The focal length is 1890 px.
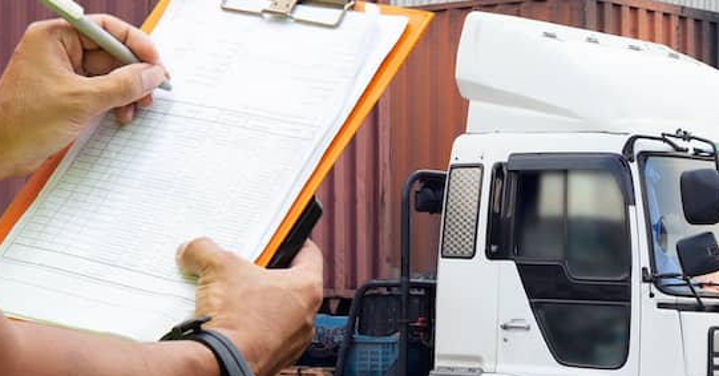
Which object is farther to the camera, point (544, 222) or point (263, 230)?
point (544, 222)

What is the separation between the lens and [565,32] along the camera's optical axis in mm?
10484

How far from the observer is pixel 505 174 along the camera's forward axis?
33.1 feet

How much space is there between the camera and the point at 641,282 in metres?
9.76

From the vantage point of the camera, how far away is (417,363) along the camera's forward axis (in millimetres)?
10698

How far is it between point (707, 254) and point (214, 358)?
8.32 meters

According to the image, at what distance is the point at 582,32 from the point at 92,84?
8684 millimetres

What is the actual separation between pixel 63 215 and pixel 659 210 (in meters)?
7.99

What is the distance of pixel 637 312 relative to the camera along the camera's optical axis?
9.76m

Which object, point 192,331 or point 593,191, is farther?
point 593,191

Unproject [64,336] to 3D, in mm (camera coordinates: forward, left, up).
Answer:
(1511, 237, -119)

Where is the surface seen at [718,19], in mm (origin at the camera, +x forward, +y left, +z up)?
(13582, -2556, 1201)

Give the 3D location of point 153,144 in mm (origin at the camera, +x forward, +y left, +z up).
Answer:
(2105, 229, 49)

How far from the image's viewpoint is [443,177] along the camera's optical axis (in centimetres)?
1054

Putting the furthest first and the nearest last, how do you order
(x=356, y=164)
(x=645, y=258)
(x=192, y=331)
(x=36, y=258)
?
(x=356, y=164), (x=645, y=258), (x=36, y=258), (x=192, y=331)

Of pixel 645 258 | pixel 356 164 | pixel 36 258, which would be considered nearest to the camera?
pixel 36 258

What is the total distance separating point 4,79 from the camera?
212cm

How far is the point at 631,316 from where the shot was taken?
9.78 meters

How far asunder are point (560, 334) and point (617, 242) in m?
0.57

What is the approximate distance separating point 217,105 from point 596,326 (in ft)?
26.0

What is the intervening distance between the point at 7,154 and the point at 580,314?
8018 mm

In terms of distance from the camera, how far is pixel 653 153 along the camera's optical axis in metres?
9.92

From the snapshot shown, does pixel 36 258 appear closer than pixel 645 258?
Yes
